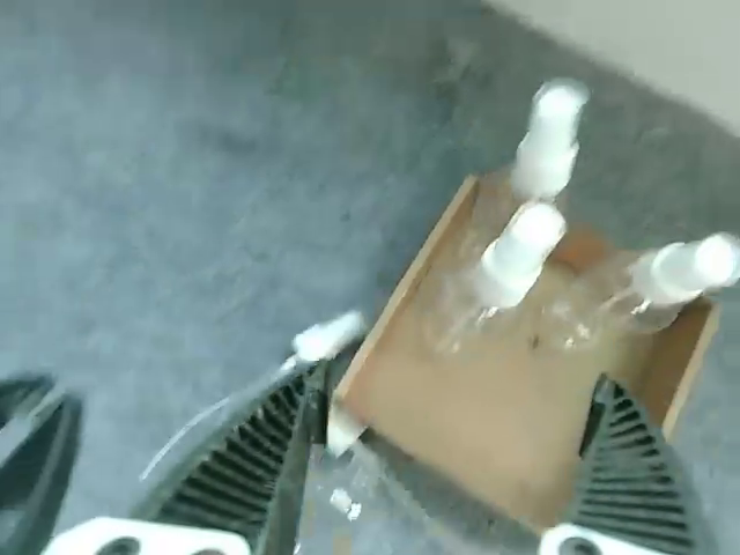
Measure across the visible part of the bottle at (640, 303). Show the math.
Physical size ≈ 3.7 cm
Edge pixels: (629, 255), (647, 332)
Size in the image = √((647 - 629)² + (332 - 255)²) = 79 px
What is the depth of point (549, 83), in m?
0.360
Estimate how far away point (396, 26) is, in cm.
37.1
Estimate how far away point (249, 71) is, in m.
0.357
